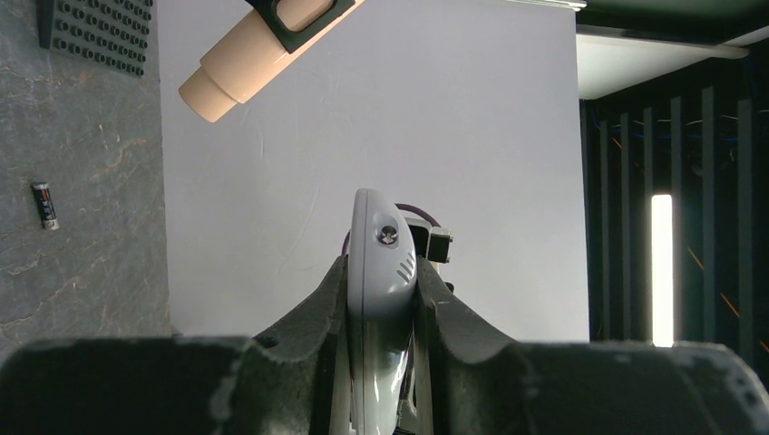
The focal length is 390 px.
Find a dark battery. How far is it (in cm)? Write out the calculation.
Location: (38, 186)
Edge pixels: (39, 182), (50, 229)
Apparent span = sqrt((50 - 39)^2 + (229 - 182)^2) = 48 px
Actual span ≈ 4.2 cm
Depth = focal length * actual span / apparent span = 390 * 4.2 / 48 = 34.1 cm
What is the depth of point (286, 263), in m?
0.789
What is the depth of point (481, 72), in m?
0.893
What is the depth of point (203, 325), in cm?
75.2
